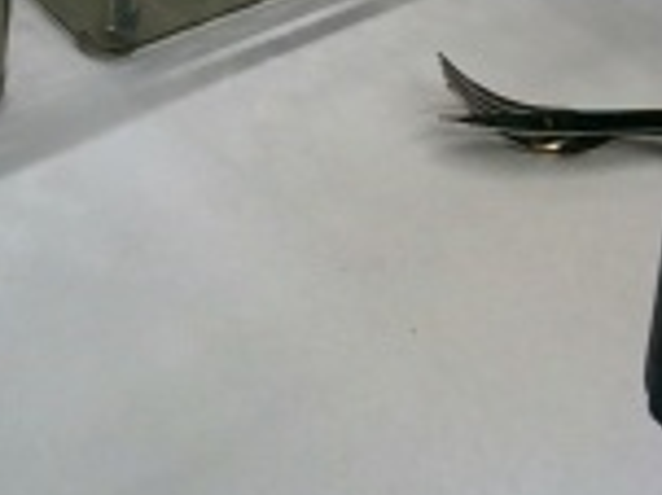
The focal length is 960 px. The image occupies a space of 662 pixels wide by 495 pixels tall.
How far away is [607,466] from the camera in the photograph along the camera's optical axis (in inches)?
9.16

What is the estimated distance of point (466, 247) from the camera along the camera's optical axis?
0.270 metres

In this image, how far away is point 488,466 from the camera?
8.79 inches

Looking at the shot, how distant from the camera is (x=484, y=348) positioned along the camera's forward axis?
0.247m

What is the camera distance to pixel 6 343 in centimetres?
20.7

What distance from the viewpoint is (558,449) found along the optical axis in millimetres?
232

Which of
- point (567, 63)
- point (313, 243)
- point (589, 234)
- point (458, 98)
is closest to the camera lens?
point (313, 243)

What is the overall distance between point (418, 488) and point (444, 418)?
0.021 metres

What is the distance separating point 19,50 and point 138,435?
0.134 metres

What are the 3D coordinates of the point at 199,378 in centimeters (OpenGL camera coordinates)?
(-3.0, -2.9, -21.6)

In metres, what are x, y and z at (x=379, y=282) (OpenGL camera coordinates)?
(0.012, -0.009, -0.252)

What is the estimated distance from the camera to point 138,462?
198 mm

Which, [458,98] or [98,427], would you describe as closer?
[98,427]

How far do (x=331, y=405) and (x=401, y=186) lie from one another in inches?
3.24

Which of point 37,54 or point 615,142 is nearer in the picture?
point 37,54

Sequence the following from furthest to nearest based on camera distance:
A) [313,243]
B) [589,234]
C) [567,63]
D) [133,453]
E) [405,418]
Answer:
1. [567,63]
2. [589,234]
3. [313,243]
4. [405,418]
5. [133,453]

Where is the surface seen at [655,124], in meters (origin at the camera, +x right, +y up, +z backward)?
(0.105, 0.041, -0.322)

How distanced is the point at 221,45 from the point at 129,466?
15.3cm

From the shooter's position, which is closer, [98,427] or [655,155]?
[98,427]

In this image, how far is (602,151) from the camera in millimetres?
319

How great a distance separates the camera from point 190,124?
27.3cm

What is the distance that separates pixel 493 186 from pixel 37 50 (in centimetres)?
14.3

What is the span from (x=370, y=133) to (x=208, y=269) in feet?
0.265
